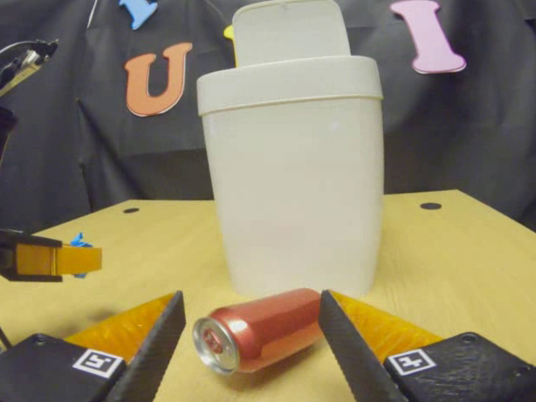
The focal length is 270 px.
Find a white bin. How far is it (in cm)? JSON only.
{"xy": [290, 110], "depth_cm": 24.8}
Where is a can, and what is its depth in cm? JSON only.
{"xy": [252, 333], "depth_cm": 14.9}
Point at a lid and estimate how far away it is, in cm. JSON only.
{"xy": [214, 344], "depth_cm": 16.1}
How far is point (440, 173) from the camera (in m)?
0.635
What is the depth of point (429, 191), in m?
0.655
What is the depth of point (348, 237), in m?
0.269
